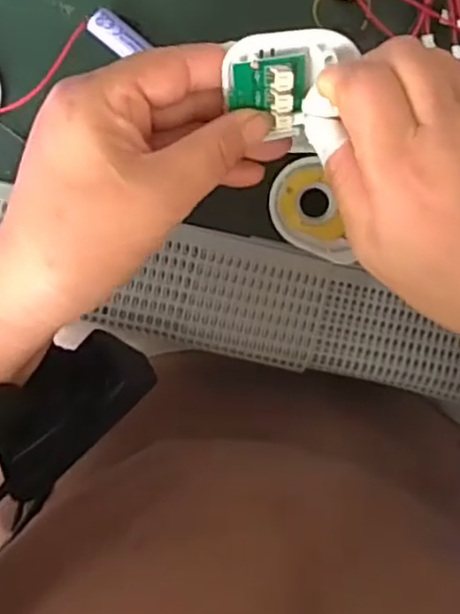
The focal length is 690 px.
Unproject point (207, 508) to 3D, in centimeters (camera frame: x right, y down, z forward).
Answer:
(-0.7, 7.8, 29.8)

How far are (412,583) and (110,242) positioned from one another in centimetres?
16.7

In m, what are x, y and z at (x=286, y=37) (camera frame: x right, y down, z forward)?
(0.021, -0.103, 0.253)

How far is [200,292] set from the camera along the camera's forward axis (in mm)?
358

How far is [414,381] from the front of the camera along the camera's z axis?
0.376 m

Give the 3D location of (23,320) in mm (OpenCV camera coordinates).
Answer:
(-68, 3, 246)

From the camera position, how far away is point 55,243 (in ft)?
0.776

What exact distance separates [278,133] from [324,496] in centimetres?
15.8

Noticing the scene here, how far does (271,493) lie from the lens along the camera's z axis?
1.026 feet

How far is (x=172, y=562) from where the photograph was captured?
0.908ft

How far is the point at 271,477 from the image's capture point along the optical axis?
1.057 feet

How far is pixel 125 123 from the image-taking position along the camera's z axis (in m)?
0.237

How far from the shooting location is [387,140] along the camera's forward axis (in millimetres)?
225

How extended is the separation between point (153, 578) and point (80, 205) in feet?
0.445

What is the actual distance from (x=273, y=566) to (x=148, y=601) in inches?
1.82

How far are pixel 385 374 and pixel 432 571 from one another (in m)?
0.115

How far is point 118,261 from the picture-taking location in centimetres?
24.7

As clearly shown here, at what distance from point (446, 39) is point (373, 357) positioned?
172 mm
